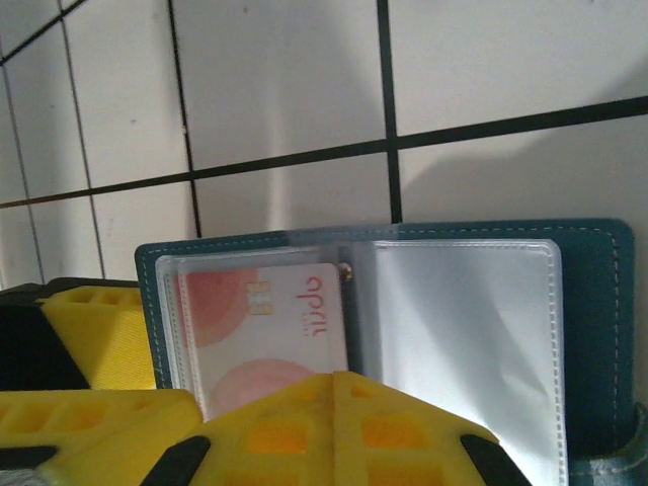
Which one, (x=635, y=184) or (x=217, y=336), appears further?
(x=217, y=336)

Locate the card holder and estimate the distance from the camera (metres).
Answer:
[405, 305], 0.128 metres

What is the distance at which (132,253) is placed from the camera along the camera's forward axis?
0.222m

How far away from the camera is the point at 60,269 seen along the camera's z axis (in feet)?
0.933

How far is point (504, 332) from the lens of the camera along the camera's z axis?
11.1 cm

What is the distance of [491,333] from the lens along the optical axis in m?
0.114

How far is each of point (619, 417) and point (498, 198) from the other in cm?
6.0

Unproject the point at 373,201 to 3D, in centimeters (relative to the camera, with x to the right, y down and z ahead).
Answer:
(1.6, -1.5, 12.9)

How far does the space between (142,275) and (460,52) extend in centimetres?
12.8

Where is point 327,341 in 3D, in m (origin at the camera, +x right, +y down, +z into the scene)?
(0.001, 0.030, 0.129)

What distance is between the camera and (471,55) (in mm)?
105

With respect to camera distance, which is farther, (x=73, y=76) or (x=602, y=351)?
(x=73, y=76)

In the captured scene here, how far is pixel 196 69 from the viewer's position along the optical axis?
6.62 inches

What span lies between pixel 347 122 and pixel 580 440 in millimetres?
111

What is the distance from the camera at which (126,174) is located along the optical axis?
0.213 metres

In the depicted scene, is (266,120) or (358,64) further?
(266,120)

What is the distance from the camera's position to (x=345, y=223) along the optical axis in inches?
5.39

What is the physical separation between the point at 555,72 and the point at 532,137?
0.015 meters
